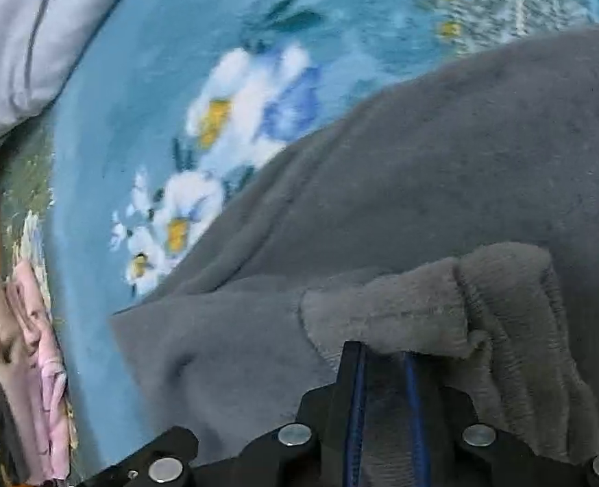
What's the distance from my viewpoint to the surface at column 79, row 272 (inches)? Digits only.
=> 16.4
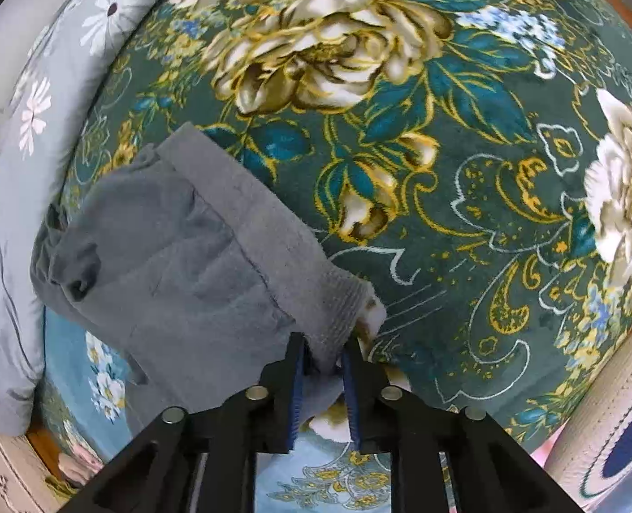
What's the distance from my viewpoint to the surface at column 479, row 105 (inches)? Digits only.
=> 7.0
